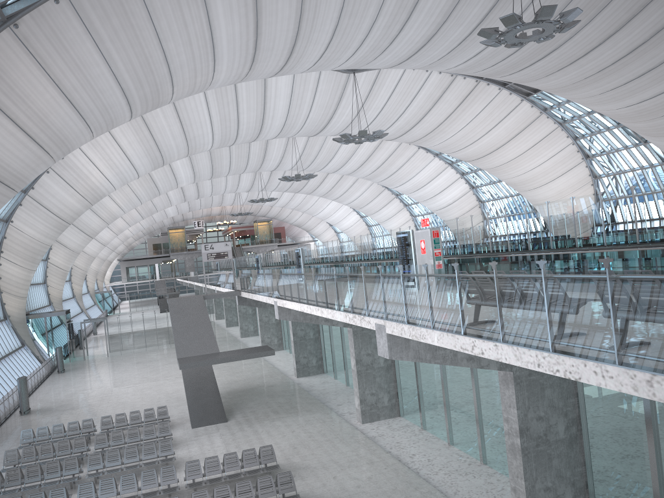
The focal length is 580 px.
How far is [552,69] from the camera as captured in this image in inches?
1355

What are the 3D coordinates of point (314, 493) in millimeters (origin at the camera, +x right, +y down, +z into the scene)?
(-481, 6586, 15512)

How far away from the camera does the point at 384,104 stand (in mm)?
45581

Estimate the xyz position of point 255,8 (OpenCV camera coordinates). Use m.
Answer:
(-3.20, -10.04, 23.96)

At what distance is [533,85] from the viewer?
126 ft

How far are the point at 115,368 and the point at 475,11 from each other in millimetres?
32031

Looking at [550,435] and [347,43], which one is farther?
[347,43]

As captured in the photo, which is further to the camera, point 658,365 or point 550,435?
point 550,435

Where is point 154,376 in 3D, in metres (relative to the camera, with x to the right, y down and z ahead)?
(-10.97, 7.86, 35.46)

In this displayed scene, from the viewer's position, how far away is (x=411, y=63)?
33.8 meters

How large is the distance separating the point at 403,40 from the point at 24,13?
17821mm

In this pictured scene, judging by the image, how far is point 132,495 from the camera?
16.7m

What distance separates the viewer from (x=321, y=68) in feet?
106

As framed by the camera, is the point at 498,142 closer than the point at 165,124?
No

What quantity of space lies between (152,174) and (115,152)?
18.5 m

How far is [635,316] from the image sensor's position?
17.6ft

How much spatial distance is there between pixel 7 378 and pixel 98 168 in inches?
584

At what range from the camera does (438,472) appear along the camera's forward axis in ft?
53.4

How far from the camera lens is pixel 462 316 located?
8.35 meters

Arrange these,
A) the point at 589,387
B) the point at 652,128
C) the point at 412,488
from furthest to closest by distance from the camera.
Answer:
the point at 652,128, the point at 412,488, the point at 589,387

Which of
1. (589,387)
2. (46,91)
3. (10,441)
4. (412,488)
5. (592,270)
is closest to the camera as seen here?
(592,270)

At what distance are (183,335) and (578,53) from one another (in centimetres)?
2617

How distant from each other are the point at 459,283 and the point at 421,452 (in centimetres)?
1129
